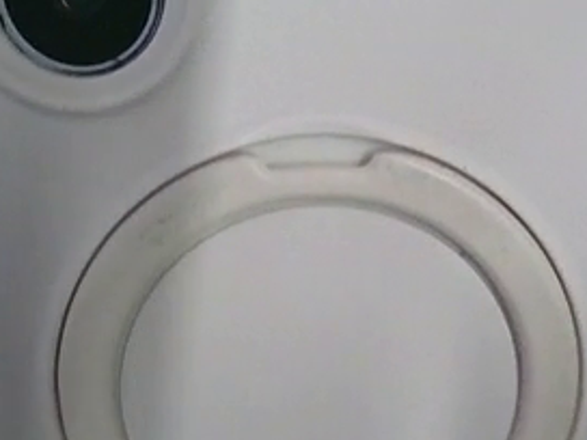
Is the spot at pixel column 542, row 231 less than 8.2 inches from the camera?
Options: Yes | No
Yes
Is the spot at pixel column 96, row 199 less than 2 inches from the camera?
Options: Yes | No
No
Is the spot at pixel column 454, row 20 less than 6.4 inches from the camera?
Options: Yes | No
Yes
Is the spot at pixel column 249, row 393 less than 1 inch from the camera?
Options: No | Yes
No
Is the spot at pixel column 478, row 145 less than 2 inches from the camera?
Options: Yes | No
No
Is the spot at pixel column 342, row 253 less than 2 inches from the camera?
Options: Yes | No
No
